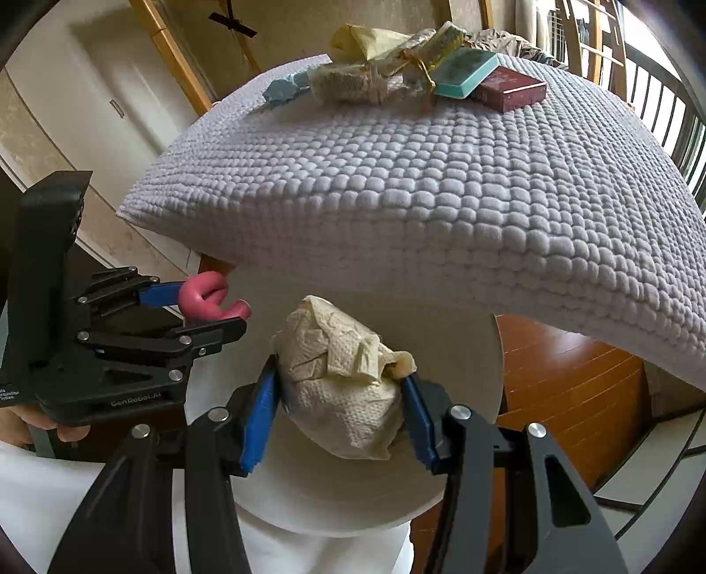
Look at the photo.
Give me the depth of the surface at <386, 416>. 9.4 centimetres
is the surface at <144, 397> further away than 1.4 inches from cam yes
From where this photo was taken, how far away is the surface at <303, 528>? 14.8 centimetres
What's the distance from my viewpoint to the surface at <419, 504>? 14.4 centimetres
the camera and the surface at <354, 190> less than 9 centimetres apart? no
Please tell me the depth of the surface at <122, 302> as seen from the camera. 10.6 centimetres
